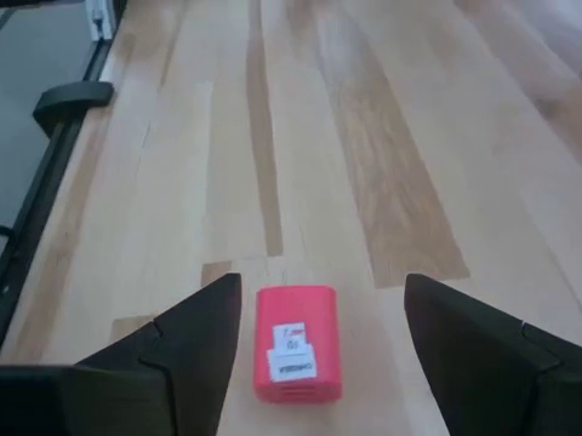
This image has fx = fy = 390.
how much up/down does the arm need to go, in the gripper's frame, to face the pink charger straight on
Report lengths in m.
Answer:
Down 0.043 m.
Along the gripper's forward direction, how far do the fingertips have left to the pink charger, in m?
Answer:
Around 0.015 m.
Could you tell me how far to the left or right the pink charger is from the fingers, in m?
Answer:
Left 0.006 m.
